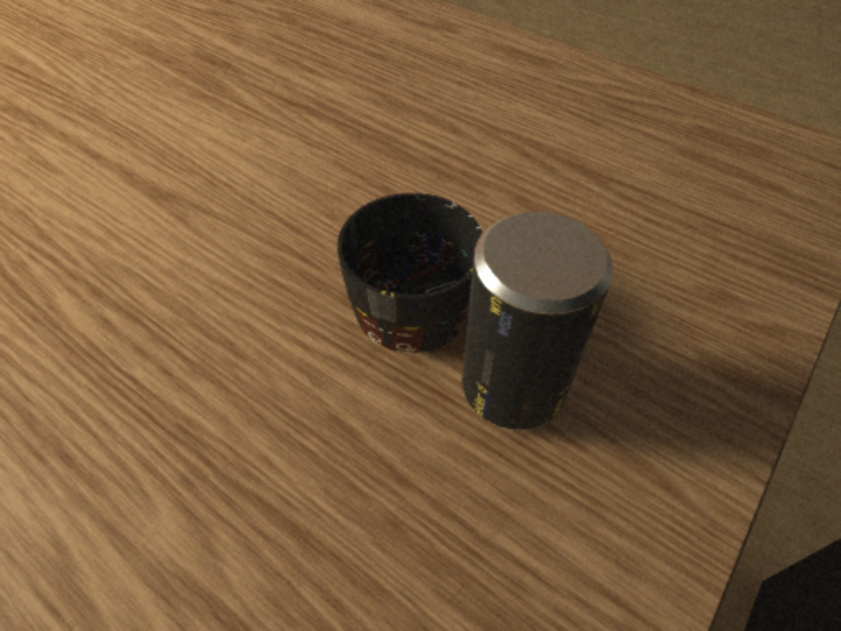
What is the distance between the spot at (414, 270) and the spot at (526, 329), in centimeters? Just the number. 17.1
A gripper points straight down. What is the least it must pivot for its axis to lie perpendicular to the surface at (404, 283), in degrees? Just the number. 0
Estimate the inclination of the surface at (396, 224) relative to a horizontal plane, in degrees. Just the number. 86
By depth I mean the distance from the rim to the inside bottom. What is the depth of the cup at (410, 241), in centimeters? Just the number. 6.0
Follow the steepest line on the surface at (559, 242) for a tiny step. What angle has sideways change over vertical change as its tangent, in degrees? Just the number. 90
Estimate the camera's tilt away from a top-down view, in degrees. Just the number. 38
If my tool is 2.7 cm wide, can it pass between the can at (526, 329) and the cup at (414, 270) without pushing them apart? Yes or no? no
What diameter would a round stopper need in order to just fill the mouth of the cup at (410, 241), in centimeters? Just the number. 8.7
